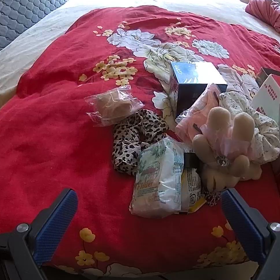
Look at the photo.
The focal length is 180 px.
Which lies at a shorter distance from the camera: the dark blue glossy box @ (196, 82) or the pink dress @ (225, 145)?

the pink dress

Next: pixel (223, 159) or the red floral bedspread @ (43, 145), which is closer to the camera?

pixel (223, 159)

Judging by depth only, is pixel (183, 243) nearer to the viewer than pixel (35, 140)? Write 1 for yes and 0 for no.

1

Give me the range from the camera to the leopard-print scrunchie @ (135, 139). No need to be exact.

roughly 232 mm

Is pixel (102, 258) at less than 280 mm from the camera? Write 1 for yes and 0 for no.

1

